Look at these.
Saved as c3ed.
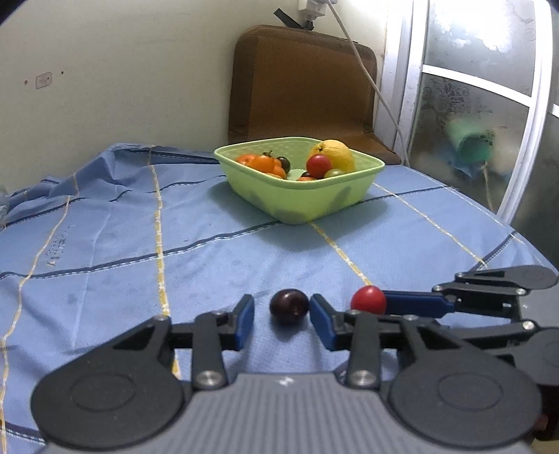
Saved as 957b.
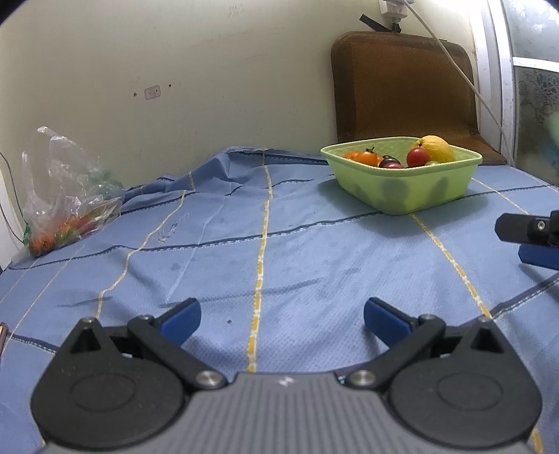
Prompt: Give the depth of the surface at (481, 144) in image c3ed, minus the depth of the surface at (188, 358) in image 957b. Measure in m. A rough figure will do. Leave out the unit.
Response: 0.36

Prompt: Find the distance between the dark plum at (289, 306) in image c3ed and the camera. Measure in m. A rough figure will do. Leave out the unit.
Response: 0.15

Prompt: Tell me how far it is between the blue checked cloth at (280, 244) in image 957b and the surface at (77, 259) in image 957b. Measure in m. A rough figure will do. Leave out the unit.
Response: 0.30

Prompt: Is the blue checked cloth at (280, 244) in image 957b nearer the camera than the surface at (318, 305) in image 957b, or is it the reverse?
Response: surface at (318, 305) in image 957b

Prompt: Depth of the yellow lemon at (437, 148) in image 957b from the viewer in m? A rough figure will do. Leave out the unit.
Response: 0.26

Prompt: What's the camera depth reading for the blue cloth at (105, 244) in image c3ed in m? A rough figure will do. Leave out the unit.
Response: 0.21

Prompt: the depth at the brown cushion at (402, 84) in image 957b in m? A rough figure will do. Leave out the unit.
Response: 0.41

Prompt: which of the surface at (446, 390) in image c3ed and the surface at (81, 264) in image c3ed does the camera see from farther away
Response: surface at (81, 264) in image c3ed

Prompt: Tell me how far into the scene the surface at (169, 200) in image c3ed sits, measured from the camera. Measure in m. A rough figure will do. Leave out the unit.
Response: 0.29

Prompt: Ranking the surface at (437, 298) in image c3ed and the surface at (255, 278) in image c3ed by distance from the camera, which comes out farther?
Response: surface at (255, 278) in image c3ed

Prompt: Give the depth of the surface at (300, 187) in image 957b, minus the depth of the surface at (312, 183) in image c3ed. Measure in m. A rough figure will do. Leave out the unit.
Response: 0.14

